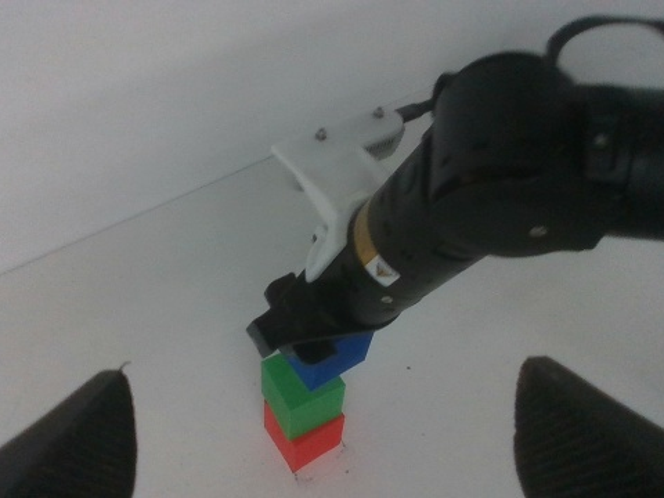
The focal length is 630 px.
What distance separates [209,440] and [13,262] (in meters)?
0.316

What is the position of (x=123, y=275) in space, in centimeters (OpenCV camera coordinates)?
(-23.2, 3.0, 68.9)

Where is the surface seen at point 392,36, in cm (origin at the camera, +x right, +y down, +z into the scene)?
(8.2, -29.0, 86.3)

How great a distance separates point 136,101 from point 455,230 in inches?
20.22

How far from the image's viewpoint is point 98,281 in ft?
2.229

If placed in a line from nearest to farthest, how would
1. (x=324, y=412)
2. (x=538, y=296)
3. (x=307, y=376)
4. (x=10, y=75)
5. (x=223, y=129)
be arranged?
(x=307, y=376) → (x=324, y=412) → (x=10, y=75) → (x=538, y=296) → (x=223, y=129)

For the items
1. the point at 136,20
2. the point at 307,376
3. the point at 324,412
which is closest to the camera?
the point at 307,376

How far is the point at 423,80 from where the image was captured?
0.974 m

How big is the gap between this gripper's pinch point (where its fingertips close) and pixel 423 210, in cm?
14.6

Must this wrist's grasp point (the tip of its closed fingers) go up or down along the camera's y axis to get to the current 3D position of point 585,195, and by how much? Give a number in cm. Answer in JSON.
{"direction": "up", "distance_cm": 5.0}

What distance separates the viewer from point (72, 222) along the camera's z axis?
0.704 m

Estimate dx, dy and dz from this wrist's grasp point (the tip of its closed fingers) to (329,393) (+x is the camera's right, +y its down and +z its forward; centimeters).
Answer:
(0.0, 8.0, 36.4)

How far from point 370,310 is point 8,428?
1.319ft

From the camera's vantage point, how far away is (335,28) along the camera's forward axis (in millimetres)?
789

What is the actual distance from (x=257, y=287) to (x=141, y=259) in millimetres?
140

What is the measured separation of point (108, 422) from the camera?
0.104 metres

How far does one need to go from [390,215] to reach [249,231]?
488 millimetres

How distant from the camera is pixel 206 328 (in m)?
0.647

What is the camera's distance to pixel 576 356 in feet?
2.121

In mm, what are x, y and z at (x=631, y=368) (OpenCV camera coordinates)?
(297, 119, 640)

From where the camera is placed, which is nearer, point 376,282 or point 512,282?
point 376,282

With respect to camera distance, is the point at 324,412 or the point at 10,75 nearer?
the point at 324,412

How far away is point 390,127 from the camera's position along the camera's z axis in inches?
14.03

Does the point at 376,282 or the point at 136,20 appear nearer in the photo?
the point at 376,282

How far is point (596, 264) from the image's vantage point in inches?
28.80

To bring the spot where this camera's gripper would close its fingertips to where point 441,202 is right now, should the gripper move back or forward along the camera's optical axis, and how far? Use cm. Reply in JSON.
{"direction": "forward", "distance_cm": 11.7}

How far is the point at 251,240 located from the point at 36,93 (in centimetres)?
27.4
